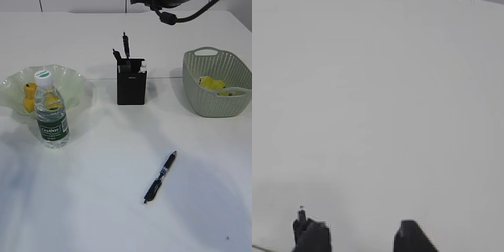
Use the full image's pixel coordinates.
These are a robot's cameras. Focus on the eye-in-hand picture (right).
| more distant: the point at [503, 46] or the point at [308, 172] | point at [503, 46] |
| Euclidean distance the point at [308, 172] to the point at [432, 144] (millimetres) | 152 |
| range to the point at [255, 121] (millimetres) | 529 |
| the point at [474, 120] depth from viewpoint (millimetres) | 557 |
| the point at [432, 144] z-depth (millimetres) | 522 |
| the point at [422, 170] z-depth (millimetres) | 491 |
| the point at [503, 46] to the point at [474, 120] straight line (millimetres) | 184 |
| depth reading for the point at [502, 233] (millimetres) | 440 |
